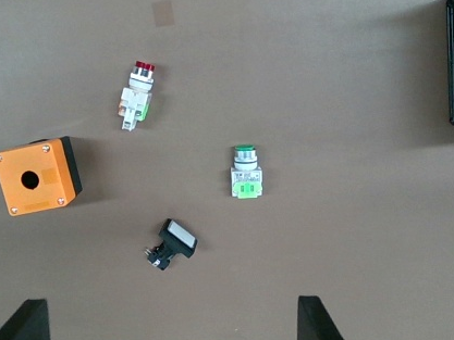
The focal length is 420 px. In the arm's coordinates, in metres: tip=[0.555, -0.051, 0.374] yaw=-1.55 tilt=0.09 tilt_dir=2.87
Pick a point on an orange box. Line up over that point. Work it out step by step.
Orange box: at (38, 173)
Where the gripper would land: (202, 143)
Offset right in the image ~ -0.187 m
Offset up in the image ~ -0.020 m
Image right, in the arm's axes = (cos(yaw), sin(yaw)) = (cos(-1.55), sin(-1.55)) = (0.021, -1.000)
Image up, in the arm's axes = (-sin(yaw), cos(yaw)) = (1.000, 0.021)
Move = offset right * image right + offset up * image up = -0.187 * (0.021, -1.000) + (-0.020) * (1.000, 0.021) = (-0.024, 0.187) m
Target = tip + move = (0.555, -0.051) + (-0.024, 0.187) = (0.531, 0.136) m
Length of the move = sqrt((-0.024)**2 + 0.187**2) = 0.189 m
Lined up before moving (within 0.02 m)? 0.189 >= 0.02, so no
